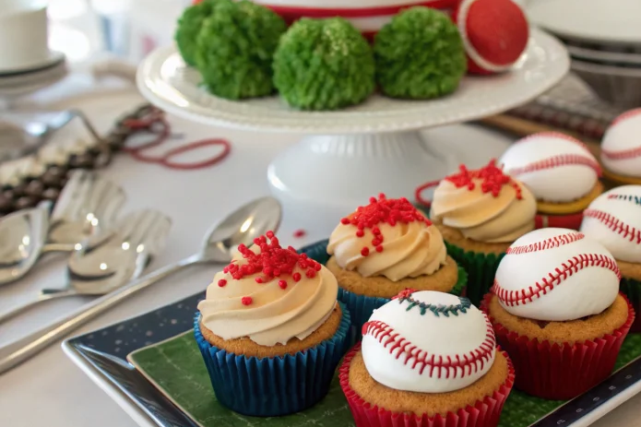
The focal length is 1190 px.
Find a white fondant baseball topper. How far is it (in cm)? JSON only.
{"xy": [428, 343], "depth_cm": 51.2}
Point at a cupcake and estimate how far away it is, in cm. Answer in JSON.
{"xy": [426, 384], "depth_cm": 51.5}
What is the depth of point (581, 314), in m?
0.566
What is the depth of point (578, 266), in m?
0.559
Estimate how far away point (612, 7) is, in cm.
100.1
